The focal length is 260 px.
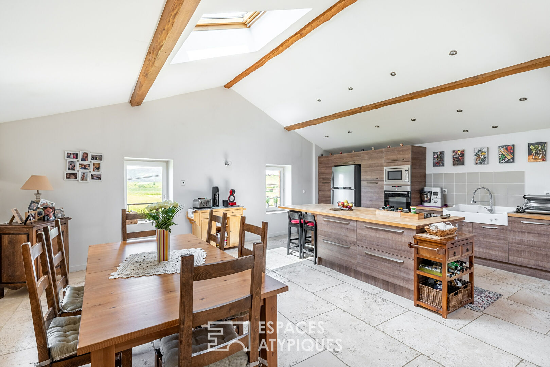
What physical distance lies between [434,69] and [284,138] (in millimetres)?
3382

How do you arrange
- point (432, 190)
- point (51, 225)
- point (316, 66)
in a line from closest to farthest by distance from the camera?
point (51, 225) < point (316, 66) < point (432, 190)

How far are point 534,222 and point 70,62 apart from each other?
5409 millimetres

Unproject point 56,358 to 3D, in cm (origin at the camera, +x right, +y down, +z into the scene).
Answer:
(-105, 84, 127)

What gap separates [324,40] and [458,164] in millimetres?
3264

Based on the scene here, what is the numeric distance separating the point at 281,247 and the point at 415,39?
3788 mm

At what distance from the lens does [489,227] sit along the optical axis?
3795mm

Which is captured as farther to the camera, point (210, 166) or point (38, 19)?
point (210, 166)

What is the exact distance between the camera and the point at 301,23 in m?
3.10

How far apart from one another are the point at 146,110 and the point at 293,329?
3944 mm

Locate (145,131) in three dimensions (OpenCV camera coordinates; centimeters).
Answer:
(-213, -86, 436)

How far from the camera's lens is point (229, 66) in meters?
3.99

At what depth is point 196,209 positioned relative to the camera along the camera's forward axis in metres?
4.62

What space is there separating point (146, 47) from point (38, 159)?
8.26 feet

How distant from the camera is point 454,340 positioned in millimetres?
2090

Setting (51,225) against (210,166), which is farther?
(210,166)

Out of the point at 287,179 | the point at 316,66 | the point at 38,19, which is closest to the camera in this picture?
the point at 38,19

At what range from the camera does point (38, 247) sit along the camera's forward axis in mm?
1559

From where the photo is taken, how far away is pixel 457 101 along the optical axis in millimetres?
3738

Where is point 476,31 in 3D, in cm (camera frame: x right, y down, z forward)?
(204, -154, 267)

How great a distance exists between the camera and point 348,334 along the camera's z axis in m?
2.20

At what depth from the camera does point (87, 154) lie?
3.88 metres

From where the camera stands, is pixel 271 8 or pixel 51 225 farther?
pixel 51 225
